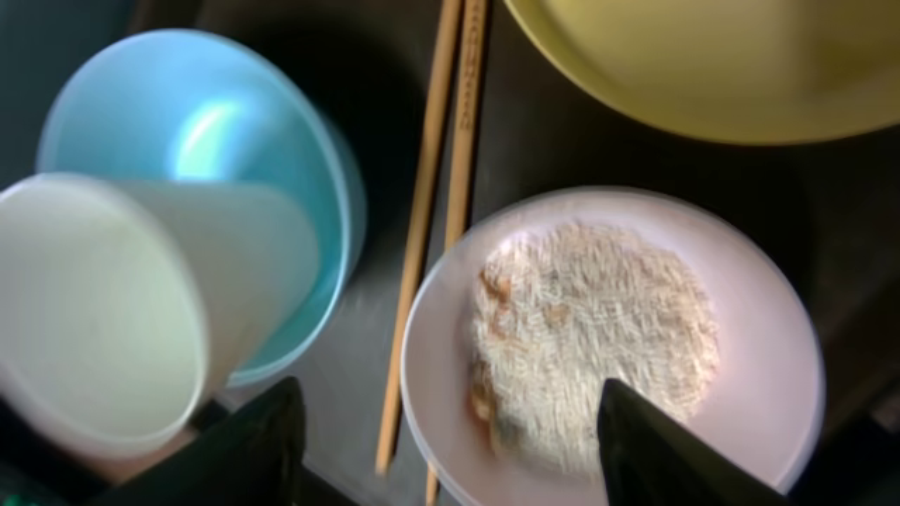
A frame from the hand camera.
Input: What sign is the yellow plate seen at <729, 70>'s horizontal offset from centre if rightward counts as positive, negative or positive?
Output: Positive.
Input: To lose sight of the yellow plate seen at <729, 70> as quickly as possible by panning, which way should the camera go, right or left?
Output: Left.
